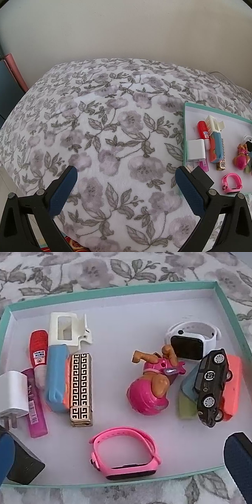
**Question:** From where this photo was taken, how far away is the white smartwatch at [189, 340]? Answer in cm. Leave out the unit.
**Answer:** 25.7

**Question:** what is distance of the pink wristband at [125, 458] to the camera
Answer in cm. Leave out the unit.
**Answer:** 23.5

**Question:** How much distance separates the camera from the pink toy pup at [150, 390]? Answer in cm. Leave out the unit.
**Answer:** 22.7

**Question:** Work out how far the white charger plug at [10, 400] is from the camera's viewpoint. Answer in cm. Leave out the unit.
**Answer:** 23.1

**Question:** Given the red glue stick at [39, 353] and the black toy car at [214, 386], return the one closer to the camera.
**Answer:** black toy car

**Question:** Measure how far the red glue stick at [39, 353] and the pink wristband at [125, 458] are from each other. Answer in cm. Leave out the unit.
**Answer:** 14.8

